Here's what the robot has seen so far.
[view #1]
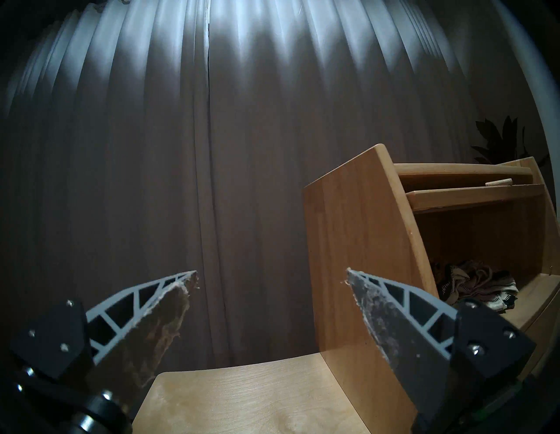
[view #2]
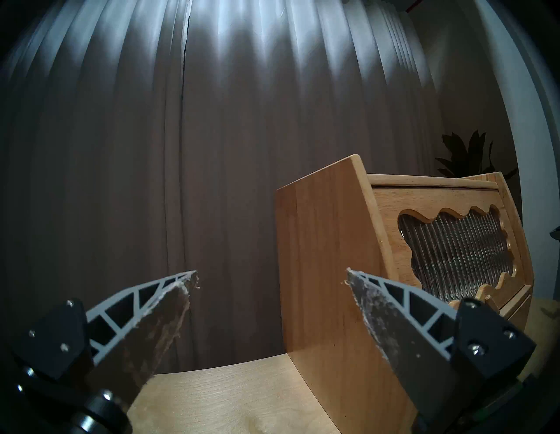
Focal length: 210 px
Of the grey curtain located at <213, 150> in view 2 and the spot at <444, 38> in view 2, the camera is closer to the grey curtain located at <213, 150> in view 2.
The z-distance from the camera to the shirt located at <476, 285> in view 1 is 0.26 m.
